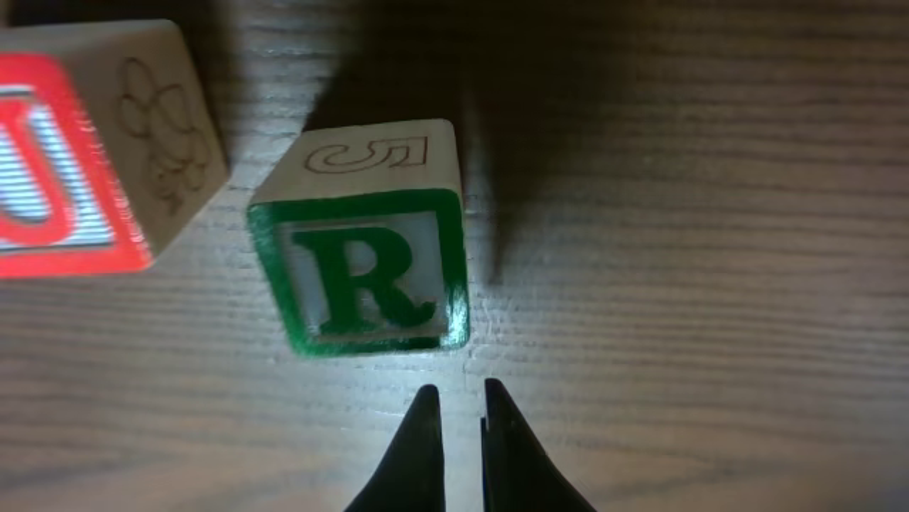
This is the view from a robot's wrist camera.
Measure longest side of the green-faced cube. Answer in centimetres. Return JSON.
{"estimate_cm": 3.9}

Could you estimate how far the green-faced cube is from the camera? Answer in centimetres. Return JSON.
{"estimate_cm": 6.1}

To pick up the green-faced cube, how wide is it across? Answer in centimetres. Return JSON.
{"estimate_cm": 2.8}

